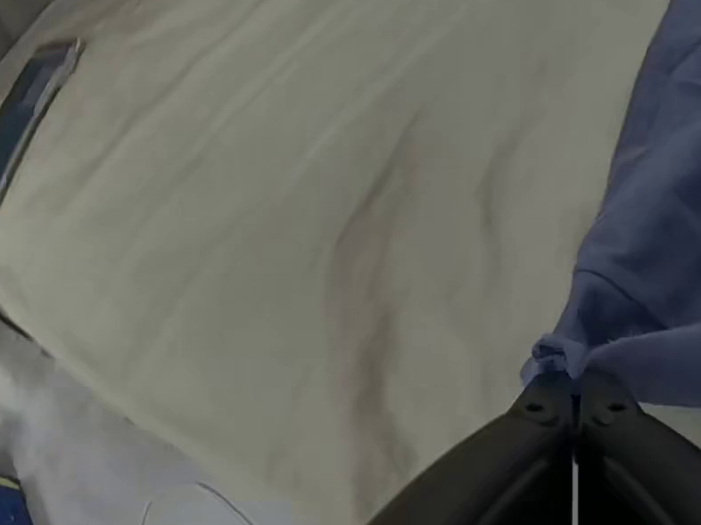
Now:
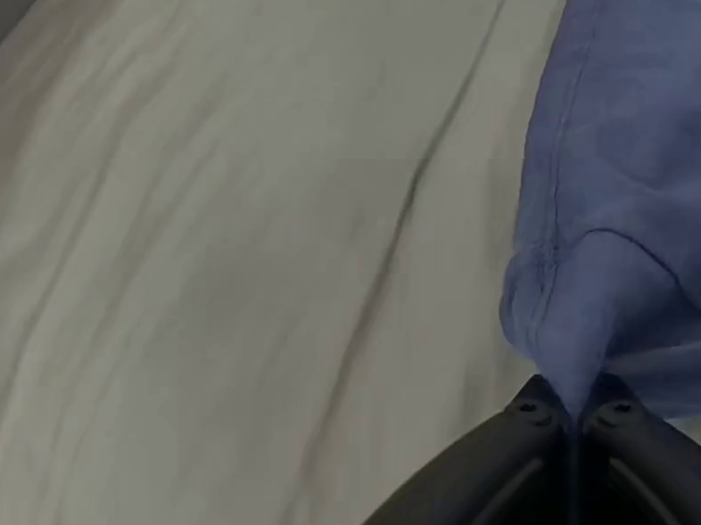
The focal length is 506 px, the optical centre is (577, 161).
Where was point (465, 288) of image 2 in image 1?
[542, 21]
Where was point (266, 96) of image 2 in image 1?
out of view
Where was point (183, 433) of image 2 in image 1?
[342, 83]
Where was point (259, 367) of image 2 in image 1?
[409, 49]
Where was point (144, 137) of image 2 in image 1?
out of view
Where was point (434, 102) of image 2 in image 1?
out of view
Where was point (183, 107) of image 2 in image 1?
out of view
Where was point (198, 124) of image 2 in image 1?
out of view
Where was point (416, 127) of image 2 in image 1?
out of view
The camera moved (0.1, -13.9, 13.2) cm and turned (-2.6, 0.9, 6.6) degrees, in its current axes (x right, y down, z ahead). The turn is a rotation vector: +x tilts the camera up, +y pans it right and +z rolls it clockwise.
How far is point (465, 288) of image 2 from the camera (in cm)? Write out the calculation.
Match in image 1: (542, 21)
Lens distortion: small
Without the rotation = (542, 21) rotated by (2.6, -0.9, -6.6) degrees = (516, 1)
Shift in y = 1 - 288 = -287 px
Pixels from centre = 1 - 161 = -160 px
Depth = (focal length × move down - pixels from centre × move ahead) / shift = (506 × (-13.9) - (-160) × 13.2) / (-287) = (-7033.4 - (-2112)) / (-287) = -4921.4 / (-287) = 17.1 cm
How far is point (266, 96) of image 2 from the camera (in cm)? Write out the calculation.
Match in image 1: out of view, so can't triangulate
Estimated depth ≈ 21.5 cm
